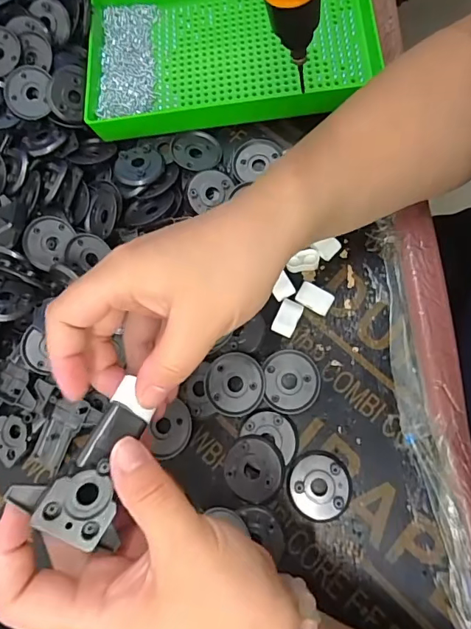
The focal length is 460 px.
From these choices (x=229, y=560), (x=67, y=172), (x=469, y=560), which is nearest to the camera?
(x=229, y=560)

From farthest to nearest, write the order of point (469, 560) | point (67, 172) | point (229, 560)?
point (67, 172) > point (469, 560) > point (229, 560)

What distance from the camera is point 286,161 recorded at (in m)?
0.25

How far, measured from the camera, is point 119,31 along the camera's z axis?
398mm

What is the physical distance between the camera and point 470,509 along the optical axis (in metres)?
0.31

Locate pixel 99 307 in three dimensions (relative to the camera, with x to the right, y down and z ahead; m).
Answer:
(-0.067, -0.005, 0.229)

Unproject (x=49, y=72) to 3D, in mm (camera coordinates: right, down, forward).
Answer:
(-159, -207, 371)

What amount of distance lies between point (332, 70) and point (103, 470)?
0.34 meters

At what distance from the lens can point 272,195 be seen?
236 millimetres

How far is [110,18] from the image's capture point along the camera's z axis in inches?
15.82

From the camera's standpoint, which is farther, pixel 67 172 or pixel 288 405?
pixel 67 172

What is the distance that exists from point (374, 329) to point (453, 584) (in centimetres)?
16.3

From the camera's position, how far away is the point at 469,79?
0.28 meters

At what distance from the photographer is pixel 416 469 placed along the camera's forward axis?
0.32 m

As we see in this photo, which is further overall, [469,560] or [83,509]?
[469,560]

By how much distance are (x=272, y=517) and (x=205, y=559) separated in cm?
12.0

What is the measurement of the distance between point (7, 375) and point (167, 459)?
0.14 meters

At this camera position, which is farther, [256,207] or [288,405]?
[288,405]

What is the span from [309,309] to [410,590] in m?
0.19

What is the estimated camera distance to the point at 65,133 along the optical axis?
0.38 m

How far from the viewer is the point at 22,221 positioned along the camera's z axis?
1.186 ft

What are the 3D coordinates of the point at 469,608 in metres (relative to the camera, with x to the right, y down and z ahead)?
(0.145, 0.177, 0.303)

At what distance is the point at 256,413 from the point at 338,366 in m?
0.07
